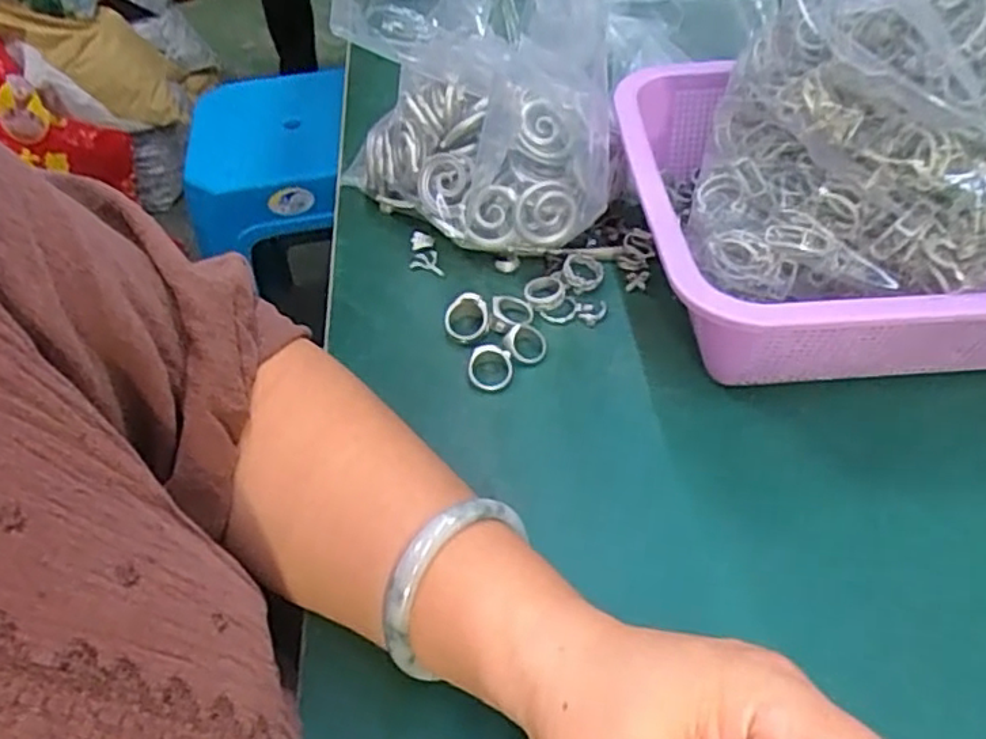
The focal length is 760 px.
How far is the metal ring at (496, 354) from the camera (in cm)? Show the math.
Opposite edges: (490, 343), (490, 393)
True span ≈ 2.6 cm
Span in the image = 393 - 343 = 50 px
Depth = focal length * true span / span in the image = 760 * 2.6 / 50 = 39.5 cm
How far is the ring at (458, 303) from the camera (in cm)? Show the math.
Opposite edges: (466, 292), (466, 343)
True span ≈ 2.9 cm
Span in the image = 343 - 292 = 51 px
Depth = focal length * true span / span in the image = 760 * 2.9 / 51 = 43.2 cm
